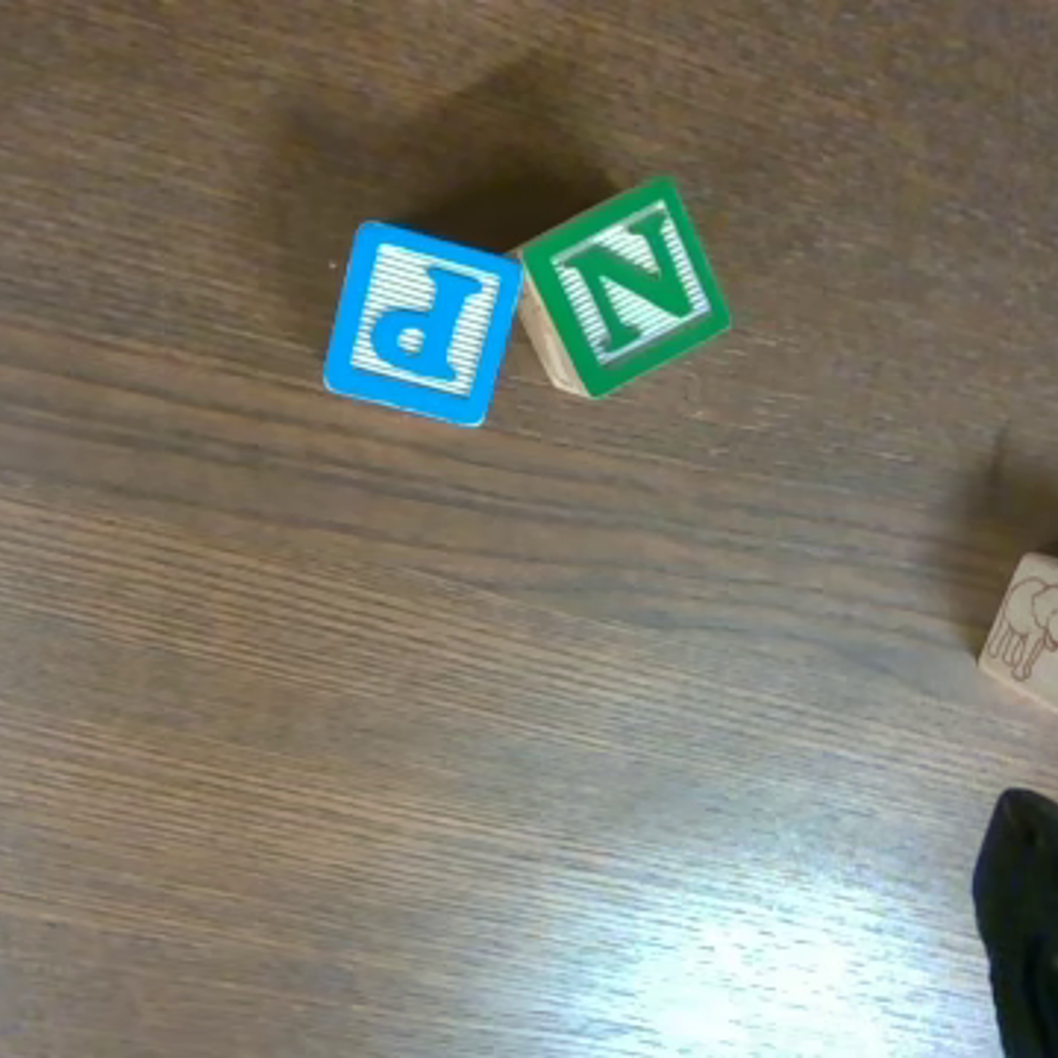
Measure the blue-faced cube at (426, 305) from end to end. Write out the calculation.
Actual size ≈ 3.0 cm
Opposite edges: (401, 407), (443, 242)
Size in the image = sqrt((443 - 401)^2 + (407 - 242)^2) = 170 px
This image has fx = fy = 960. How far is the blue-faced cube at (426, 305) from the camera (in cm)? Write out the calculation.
Distance = focal length * actual size / size in the image = 960 * 3.0 / 170 = 16.9 cm
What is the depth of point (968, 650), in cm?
22.7
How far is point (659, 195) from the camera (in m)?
0.168
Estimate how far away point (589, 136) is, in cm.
19.3
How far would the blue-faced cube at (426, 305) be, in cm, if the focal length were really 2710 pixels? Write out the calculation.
Distance = focal length * actual size / size in the image = 2710 * 3.0 / 170 = 47.8 cm
